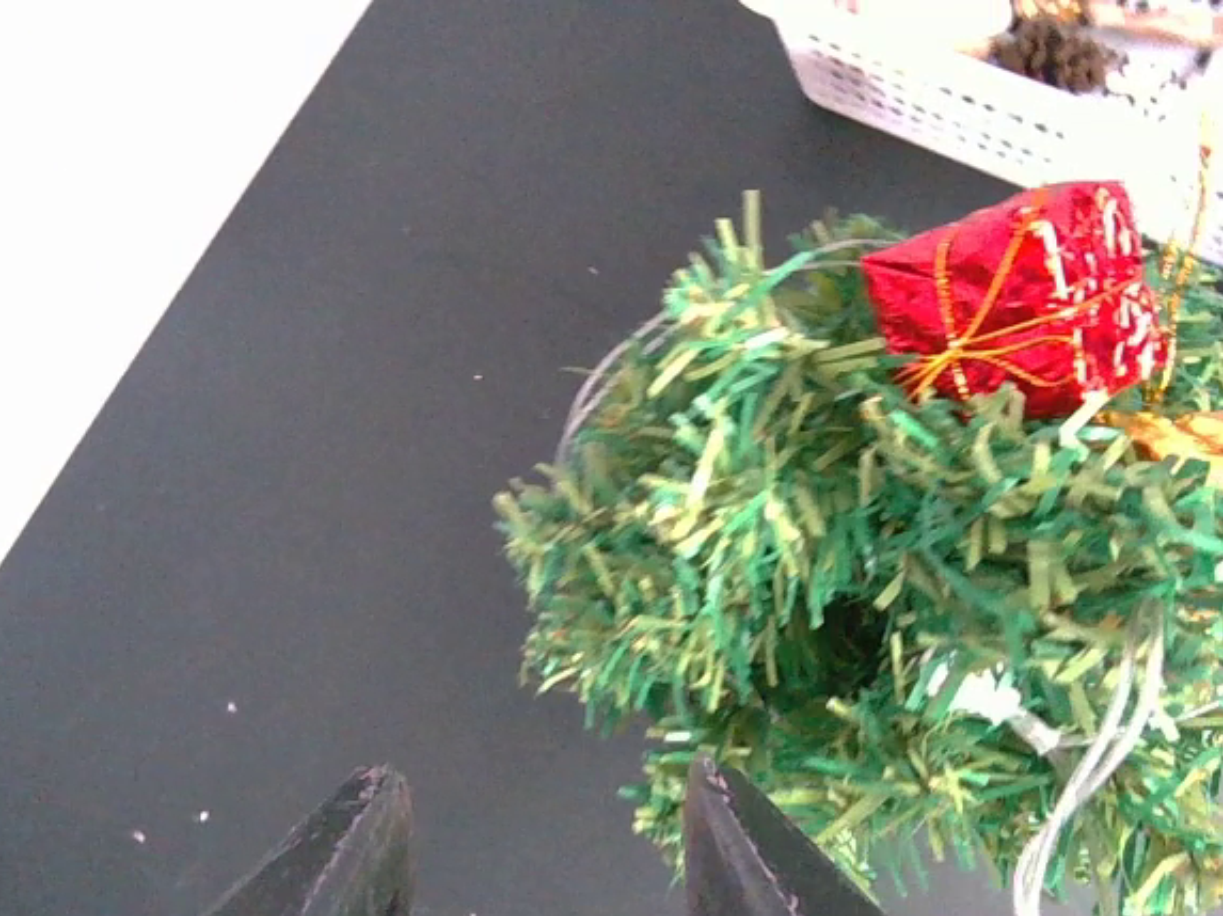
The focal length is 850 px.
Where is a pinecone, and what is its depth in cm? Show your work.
Pixel: (1049, 52)
Endpoints: (1007, 36), (1108, 70)
Apparent size = √((1108 - 1007)² + (70 - 36)²) = 107 px
Physical size ≈ 4.9 cm
Distance from the camera = focal length · physical size / apparent size = 850 · 4.9 / 107 = 38.9 cm
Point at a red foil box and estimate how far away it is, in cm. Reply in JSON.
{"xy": [1025, 293], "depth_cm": 13.2}
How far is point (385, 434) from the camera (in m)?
0.468
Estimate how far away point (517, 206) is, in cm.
47.8
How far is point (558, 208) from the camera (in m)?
0.471
